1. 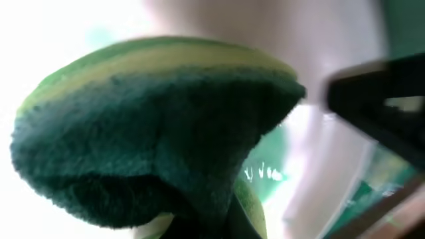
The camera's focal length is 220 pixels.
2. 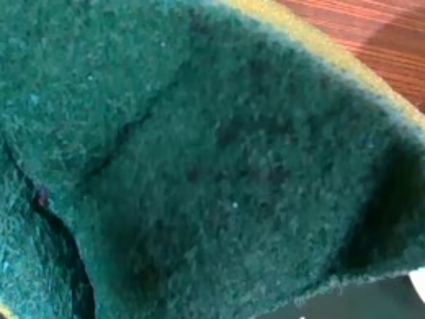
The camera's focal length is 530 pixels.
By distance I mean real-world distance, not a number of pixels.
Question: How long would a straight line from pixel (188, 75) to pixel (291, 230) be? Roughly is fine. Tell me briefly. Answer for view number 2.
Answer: Close to 1 in.

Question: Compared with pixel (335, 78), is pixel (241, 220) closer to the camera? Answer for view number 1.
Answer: yes

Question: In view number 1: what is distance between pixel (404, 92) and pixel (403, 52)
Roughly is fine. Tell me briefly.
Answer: Approximately 3 in.

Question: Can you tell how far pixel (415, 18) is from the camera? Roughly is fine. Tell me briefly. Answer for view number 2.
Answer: Estimated at 13 in.

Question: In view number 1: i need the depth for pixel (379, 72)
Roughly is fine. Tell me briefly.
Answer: Approximately 3 in.

